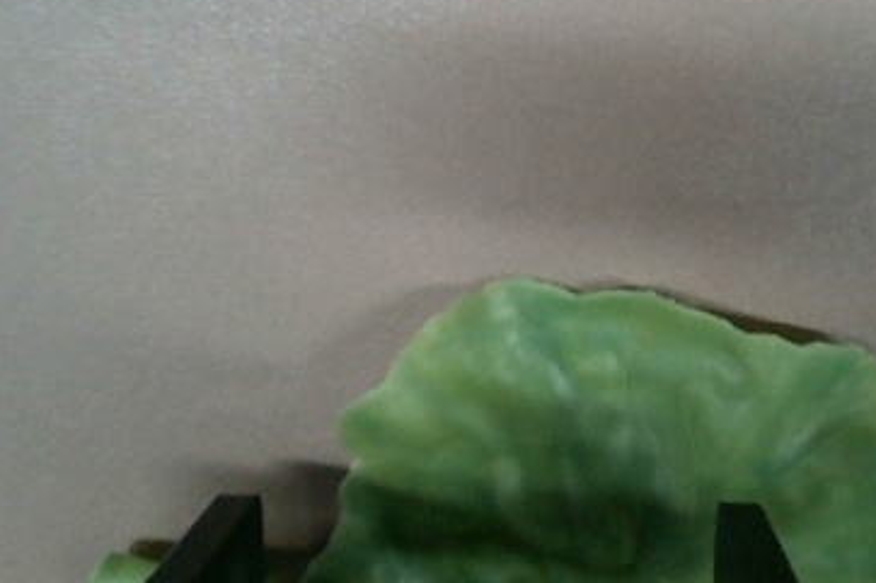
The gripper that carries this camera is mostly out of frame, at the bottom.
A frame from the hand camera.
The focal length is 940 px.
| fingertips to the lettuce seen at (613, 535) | 21 mm right, then 8 mm up, then 7 mm back. |
